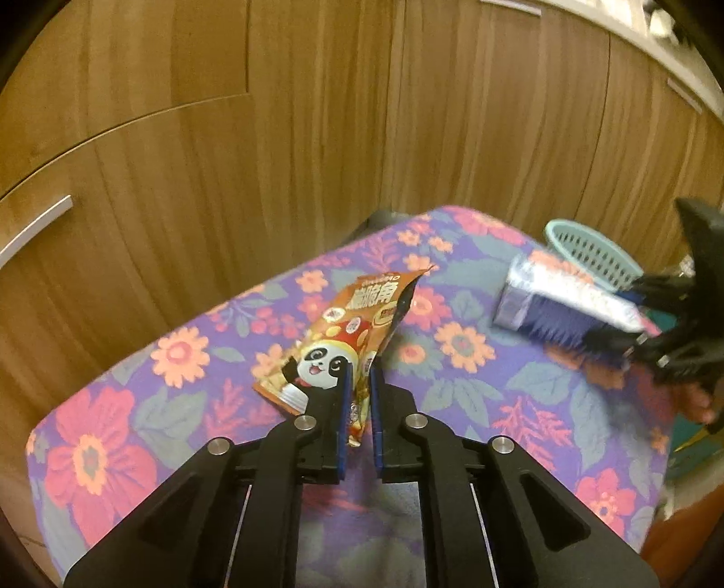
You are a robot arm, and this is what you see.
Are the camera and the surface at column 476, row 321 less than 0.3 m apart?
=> Yes
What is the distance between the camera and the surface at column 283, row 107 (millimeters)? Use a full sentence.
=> The range from the camera to the surface at column 283, row 107 is 302 mm.
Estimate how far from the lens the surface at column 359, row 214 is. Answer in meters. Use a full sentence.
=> The distance from the camera to the surface at column 359, row 214 is 0.665 m.
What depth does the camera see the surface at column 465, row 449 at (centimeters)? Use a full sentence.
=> Relative to the camera, the surface at column 465, row 449 sits at a depth of 6.9 cm.
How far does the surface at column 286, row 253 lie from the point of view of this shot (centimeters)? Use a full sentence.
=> The z-distance from the camera to the surface at column 286, row 253 is 44.6 cm.
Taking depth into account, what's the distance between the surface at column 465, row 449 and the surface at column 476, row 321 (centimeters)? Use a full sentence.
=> The surface at column 465, row 449 and the surface at column 476, row 321 are 15.0 cm apart.
